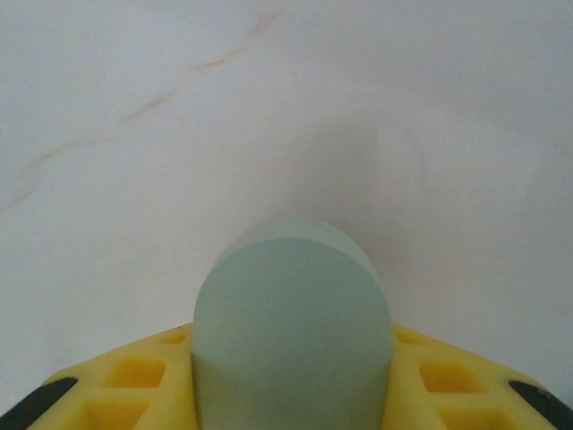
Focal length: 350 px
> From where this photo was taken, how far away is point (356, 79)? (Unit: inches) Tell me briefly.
From the lens, point (356, 79) is about 4.2 in away.
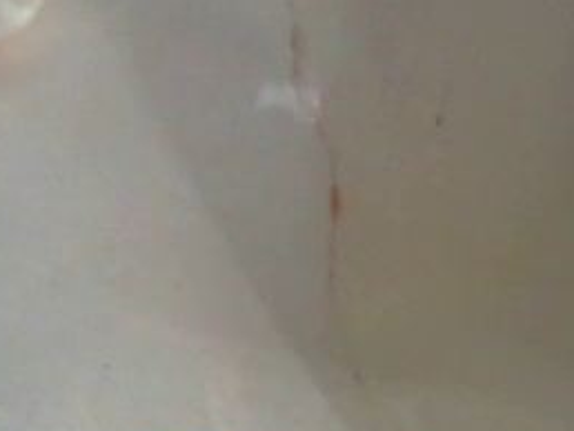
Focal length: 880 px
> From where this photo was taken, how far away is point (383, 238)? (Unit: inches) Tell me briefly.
From the lens, point (383, 238) is about 3.3 in away.
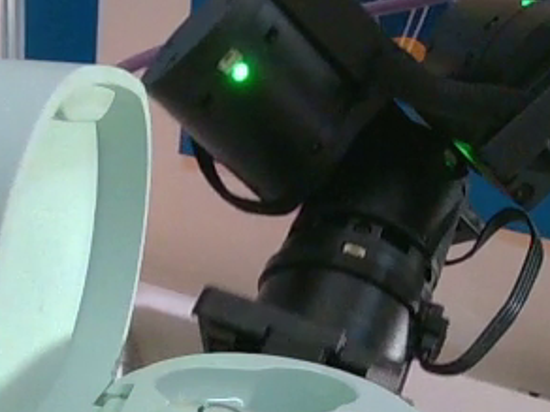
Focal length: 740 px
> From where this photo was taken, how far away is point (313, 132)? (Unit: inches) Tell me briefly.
From the lens, point (313, 132) is about 9.4 in away.
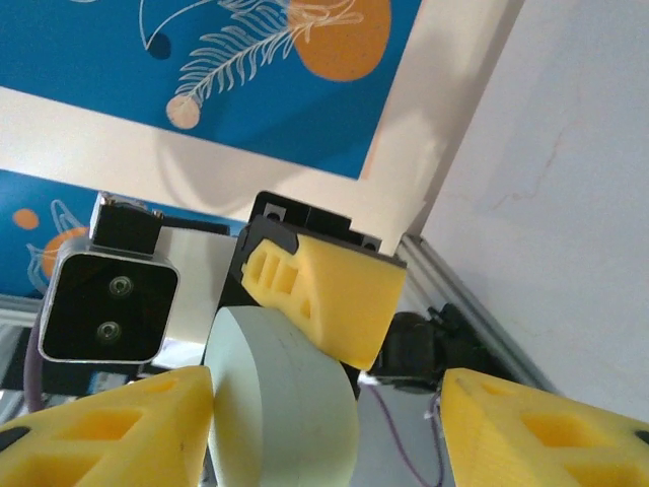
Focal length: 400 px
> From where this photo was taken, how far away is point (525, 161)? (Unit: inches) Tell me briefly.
From the lens, point (525, 161) is about 19.9 in away.
